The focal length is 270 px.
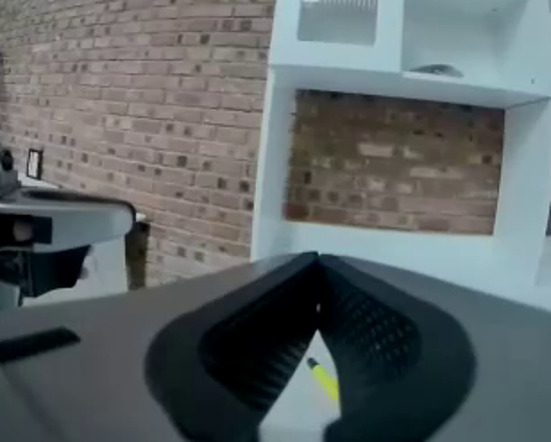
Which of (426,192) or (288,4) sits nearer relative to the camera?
(288,4)

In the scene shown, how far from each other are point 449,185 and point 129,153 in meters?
1.239

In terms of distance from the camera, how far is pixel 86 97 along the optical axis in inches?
42.54

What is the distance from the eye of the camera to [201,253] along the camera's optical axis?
1.102m

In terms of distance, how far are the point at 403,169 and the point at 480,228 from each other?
365 millimetres

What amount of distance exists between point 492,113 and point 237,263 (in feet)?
3.532

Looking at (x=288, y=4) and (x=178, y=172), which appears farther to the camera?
(x=178, y=172)

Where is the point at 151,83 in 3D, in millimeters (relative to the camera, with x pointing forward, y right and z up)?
(972, -524, 513)

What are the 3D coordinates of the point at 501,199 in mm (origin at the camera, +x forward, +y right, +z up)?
(684, 699, 18)

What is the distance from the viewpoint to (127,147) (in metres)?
1.075

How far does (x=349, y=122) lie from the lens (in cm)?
81.9

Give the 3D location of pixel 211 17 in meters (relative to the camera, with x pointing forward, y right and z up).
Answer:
(0.835, -0.279, 0.742)

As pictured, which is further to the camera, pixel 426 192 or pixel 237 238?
pixel 237 238

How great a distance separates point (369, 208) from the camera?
88.7 cm

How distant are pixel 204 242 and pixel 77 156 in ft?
2.480

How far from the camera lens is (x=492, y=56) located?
0.573 metres

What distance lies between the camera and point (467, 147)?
74.4 cm

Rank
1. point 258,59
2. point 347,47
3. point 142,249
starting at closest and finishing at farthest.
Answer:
1. point 347,47
2. point 258,59
3. point 142,249

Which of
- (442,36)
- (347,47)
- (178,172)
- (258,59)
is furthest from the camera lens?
(178,172)

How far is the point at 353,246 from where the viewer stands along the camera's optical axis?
0.855 meters

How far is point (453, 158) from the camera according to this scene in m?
0.768

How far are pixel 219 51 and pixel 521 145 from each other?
42.08 inches

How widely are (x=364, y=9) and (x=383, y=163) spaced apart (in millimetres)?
502
